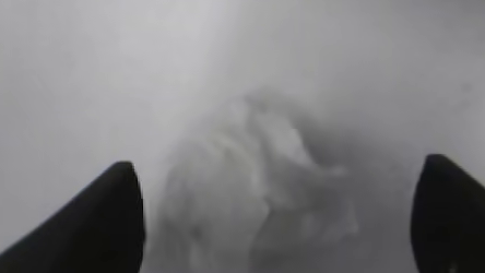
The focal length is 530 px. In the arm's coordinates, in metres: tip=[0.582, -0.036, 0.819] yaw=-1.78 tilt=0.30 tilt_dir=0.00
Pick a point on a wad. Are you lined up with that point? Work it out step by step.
Wad: pixel (258, 182)
Where the gripper would land: (286, 151)
Offset right in the image ≈ -0.009 m
Offset up in the image ≈ -0.009 m
Image right, in the arm's axes = (cos(yaw), sin(yaw)) = (cos(-1.78), sin(-1.78)) = (-0.208, -0.978)
Image up, in the arm's axes = (-sin(yaw), cos(yaw)) = (0.978, -0.208)
Move = offset right × image right + offset up × image up = -0.009 × (-0.208, -0.978) + (-0.009) × (0.978, -0.208) = (-0.007, 0.011) m
Goal = tip + move = (0.582, -0.036) + (-0.007, 0.011) = (0.575, -0.025) m
Length of the move = √((-0.007)² + 0.011²) = 0.013 m
Lined up (within 0.02 m)? 0.013 < 0.02, so yes
